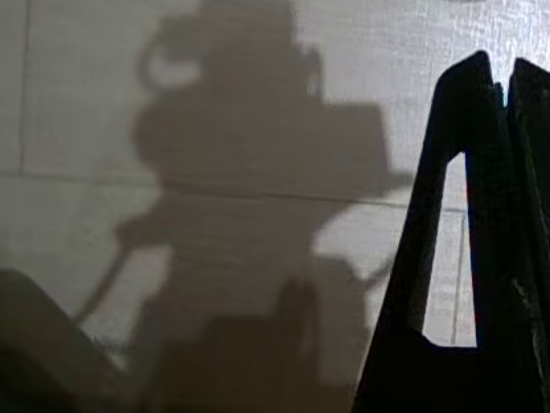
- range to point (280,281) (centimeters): 56
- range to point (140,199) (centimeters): 57
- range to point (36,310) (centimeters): 59
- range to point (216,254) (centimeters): 57
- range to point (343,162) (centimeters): 54
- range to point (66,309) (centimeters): 59
